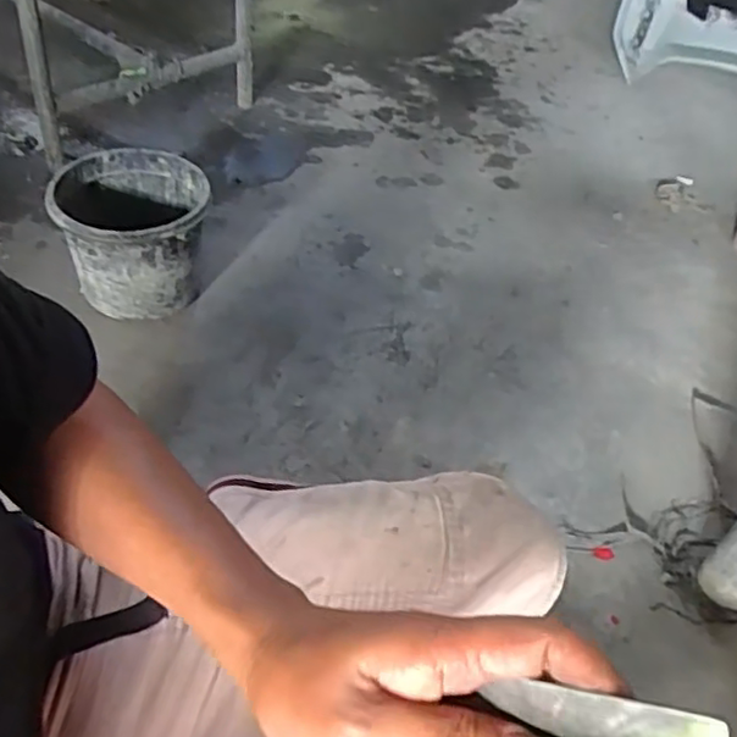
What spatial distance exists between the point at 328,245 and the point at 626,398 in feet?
1.915

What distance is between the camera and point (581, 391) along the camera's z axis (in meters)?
1.185

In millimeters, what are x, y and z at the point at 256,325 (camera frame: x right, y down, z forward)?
(-179, -69, 1212)

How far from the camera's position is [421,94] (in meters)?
1.867

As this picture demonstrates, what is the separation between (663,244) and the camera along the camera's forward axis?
1.497 meters

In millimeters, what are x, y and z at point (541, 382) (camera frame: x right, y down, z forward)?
(273, 22, 1195)

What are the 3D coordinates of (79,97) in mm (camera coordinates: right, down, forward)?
(-542, -510, 1420)

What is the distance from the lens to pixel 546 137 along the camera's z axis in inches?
69.75

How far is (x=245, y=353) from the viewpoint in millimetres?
1140

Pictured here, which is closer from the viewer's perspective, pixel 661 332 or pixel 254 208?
pixel 661 332

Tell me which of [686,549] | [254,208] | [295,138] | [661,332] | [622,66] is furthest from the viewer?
[622,66]

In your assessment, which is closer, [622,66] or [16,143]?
[16,143]

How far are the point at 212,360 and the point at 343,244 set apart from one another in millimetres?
391

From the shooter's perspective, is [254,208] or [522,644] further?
[254,208]

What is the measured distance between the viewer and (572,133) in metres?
1.802

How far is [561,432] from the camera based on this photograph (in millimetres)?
1129

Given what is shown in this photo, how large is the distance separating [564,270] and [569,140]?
0.519 meters

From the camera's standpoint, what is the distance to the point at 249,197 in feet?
4.826

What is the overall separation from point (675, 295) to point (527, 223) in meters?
0.323

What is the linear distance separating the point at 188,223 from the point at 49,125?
0.460m

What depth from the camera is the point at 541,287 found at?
4.451ft

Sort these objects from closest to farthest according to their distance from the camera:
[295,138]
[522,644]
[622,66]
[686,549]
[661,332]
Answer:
[522,644] → [686,549] → [661,332] → [295,138] → [622,66]

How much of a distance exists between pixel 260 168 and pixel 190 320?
47.9 centimetres
